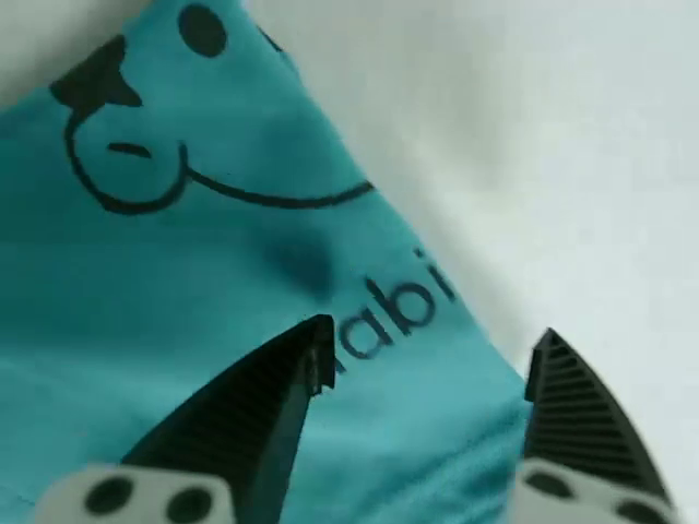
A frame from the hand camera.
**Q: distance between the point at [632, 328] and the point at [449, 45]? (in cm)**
Roughly 11.7 centimeters.

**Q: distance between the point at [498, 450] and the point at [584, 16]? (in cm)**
Roughly 14.4 centimeters.

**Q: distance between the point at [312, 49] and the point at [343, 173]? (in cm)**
Roughly 3.6 centimeters.

